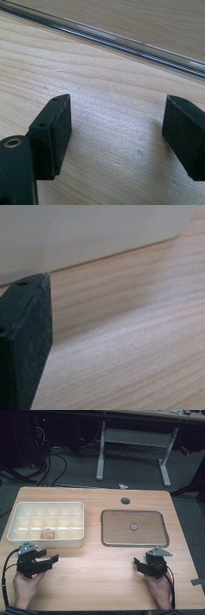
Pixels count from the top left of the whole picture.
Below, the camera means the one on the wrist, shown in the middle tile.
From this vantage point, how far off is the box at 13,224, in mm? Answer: 134 millimeters
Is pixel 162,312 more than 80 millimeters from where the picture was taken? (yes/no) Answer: yes
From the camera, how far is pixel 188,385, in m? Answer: 0.176 meters
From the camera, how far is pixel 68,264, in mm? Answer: 187 millimeters
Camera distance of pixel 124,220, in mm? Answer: 170 millimeters
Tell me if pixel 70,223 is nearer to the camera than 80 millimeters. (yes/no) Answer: no
